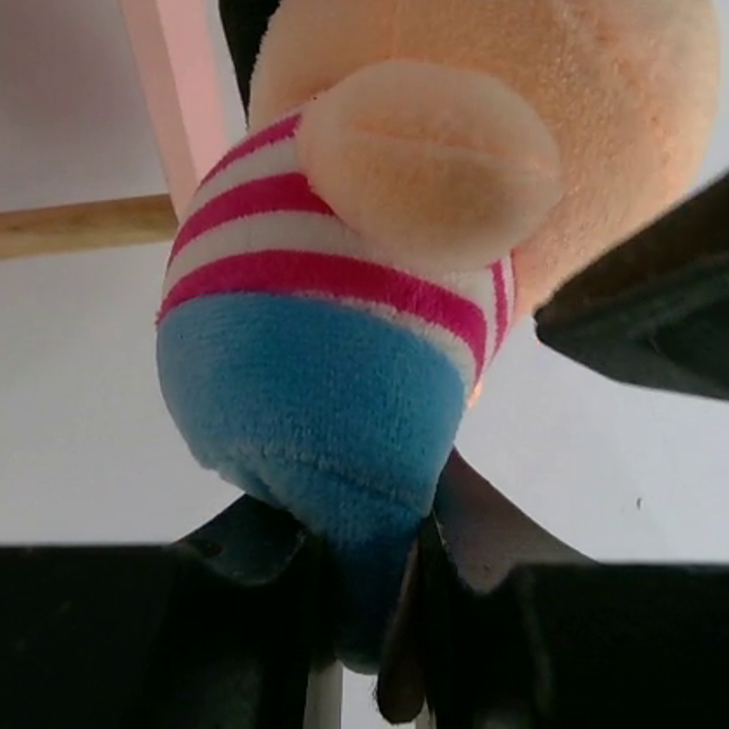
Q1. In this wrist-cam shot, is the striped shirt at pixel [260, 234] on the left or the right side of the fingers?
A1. Relative to the gripper, the striped shirt at pixel [260, 234] is on the left.

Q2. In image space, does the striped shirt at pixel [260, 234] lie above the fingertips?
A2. Yes.

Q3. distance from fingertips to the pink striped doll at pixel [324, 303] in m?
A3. The pink striped doll at pixel [324, 303] is located 0.07 m from the end effector's fingertips.

